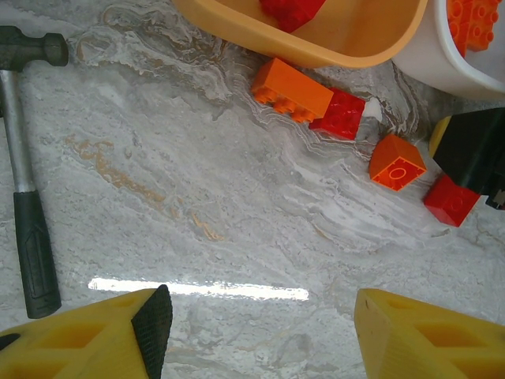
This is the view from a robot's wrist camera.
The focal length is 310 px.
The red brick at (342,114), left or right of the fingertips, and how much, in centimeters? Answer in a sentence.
The lateral move that lines the hand up with the red brick at (342,114) is 6.0 centimeters right.
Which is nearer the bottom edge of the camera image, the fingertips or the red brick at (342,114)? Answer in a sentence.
The fingertips are nearer the bottom of the camera image than the red brick at (342,114).
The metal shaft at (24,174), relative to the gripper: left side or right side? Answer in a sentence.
For alignment with the metal shaft at (24,174), the direction of travel is left.
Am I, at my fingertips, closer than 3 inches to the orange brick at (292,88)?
No.
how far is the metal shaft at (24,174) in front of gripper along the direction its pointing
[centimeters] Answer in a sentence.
The forward offset of the metal shaft at (24,174) from the gripper's fingertips along the gripper's axis is 9.6 centimeters.
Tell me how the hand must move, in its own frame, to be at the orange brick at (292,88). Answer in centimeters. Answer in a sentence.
Using the gripper's own axes, the move from the fingertips to the orange brick at (292,88) is 2.0 centimeters right, 4.4 centimeters up and 14.1 centimeters forward.
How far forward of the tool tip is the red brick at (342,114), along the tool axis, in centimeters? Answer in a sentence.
The approach-axis offset between the TCP and the red brick at (342,114) is 16.2 centimeters.
